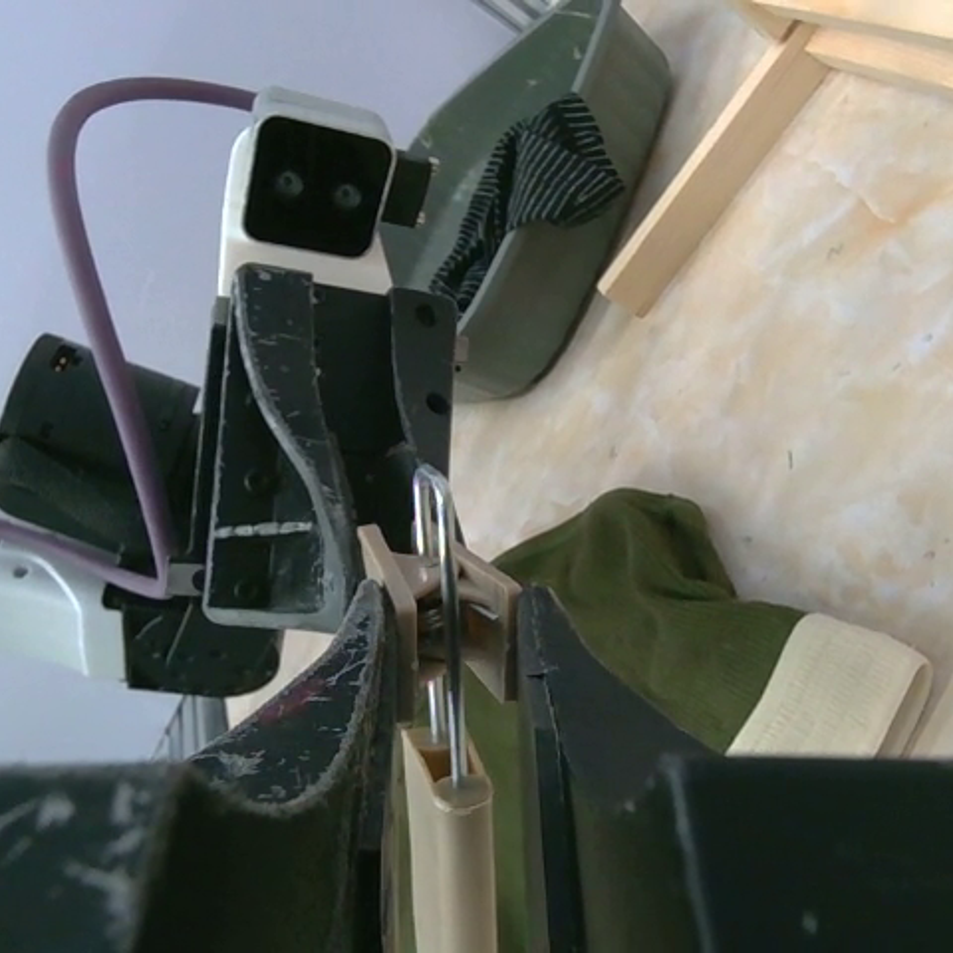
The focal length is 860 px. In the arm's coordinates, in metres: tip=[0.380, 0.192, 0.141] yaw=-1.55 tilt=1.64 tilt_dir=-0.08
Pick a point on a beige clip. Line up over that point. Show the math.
Beige clip: at (453, 596)
Where the gripper would land: (485, 604)
Gap right in the image ~ -0.002 m
Gap up in the image ~ 0.000 m
Image right, in the arm's axes = (cos(yaw), sin(yaw)) = (cos(-1.55), sin(-1.55)) = (0.021, -1.000)
Image up, in the arm's axes = (-sin(yaw), cos(yaw)) = (1.000, 0.021)
Move = gap right * image right + gap up * image up = -0.002 * (0.021, -1.000) + 0.000 * (1.000, 0.021) = (0.000, 0.002) m
New position = tip + move = (0.380, 0.192) + (0.000, 0.002) = (0.380, 0.194) m
Distance to move = sqrt(0.000**2 + 0.002**2) = 0.002 m
Lined up before the move (within 0.02 m)? 0.002 < 0.02, so yes
